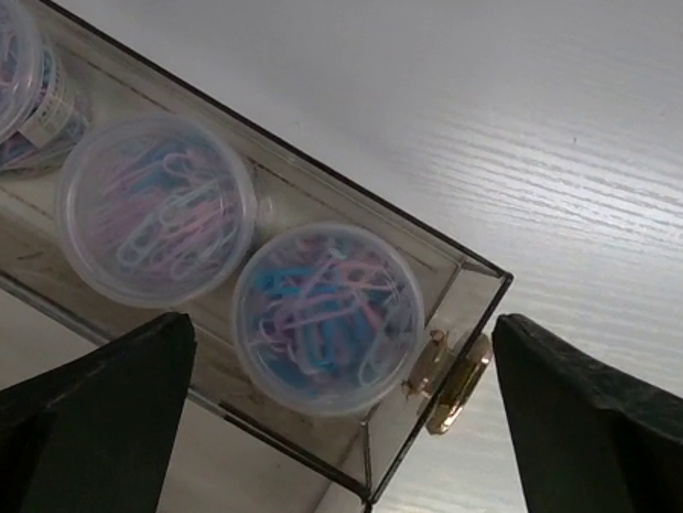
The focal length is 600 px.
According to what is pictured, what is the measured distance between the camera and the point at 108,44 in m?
0.231

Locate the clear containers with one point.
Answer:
(458, 299)

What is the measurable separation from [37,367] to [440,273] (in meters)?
0.163

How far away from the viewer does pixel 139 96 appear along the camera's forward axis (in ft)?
0.763

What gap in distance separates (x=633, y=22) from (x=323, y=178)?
13.7cm

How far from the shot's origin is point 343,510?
0.644 feet

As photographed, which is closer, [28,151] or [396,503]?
[28,151]

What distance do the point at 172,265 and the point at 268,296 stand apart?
0.031m

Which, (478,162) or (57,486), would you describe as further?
(478,162)

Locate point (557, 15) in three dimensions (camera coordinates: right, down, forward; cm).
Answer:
(8.5, -9.4, 22.9)

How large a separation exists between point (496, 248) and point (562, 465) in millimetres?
141

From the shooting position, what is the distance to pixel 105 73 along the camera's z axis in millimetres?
232

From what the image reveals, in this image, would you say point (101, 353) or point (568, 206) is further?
point (568, 206)

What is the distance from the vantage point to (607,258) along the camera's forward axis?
232 millimetres

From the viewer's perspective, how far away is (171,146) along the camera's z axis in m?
0.184

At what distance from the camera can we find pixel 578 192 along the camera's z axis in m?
0.231

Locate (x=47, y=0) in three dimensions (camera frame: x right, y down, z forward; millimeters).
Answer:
(-111, -97, 229)

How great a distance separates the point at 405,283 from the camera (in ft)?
0.582
